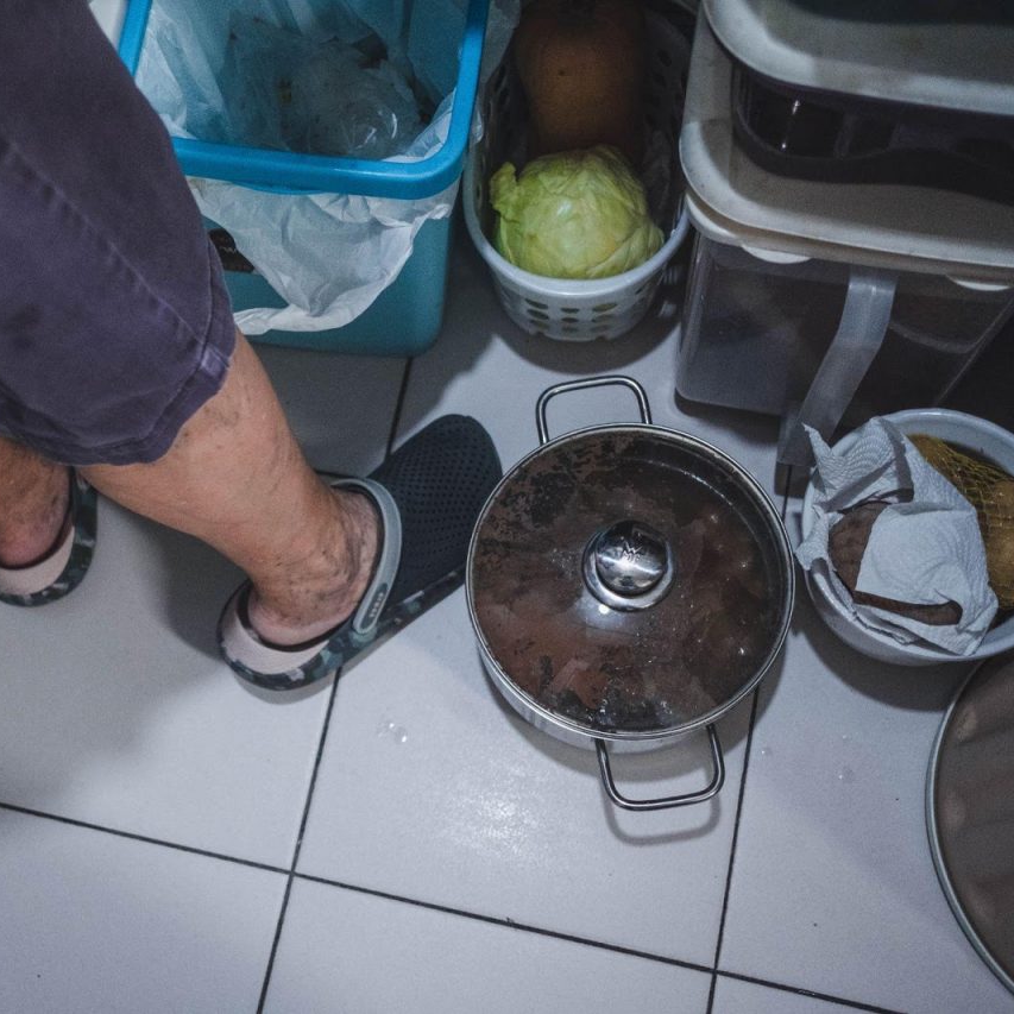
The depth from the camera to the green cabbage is 1.34 meters.
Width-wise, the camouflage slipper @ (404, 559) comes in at 0.13 meters.
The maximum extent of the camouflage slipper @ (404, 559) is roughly 0.28 meters.
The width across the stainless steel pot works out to 0.25 meters.
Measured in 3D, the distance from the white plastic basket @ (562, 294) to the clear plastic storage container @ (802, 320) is 0.19 meters.
